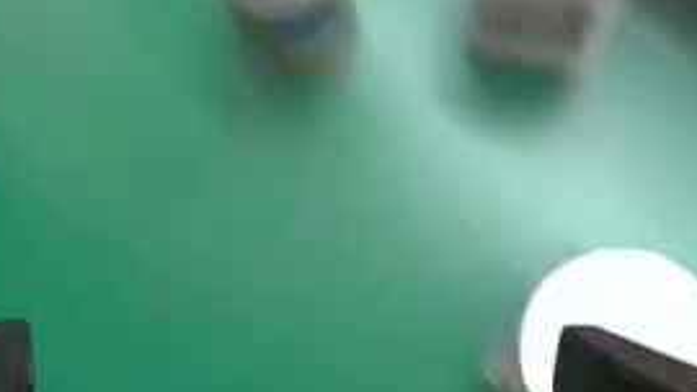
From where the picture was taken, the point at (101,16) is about 0.345 m away.
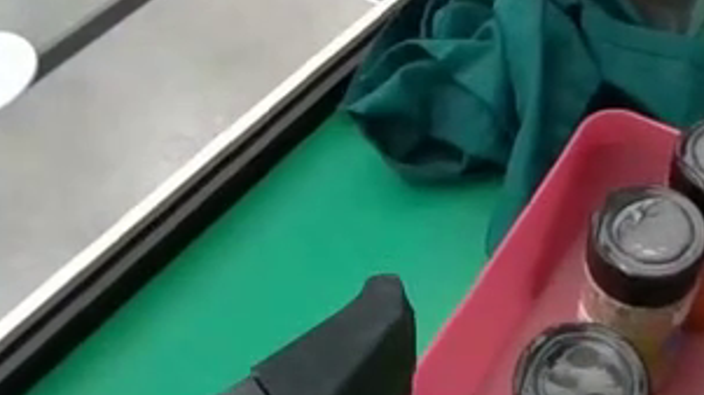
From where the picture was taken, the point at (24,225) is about 1.651 m away.
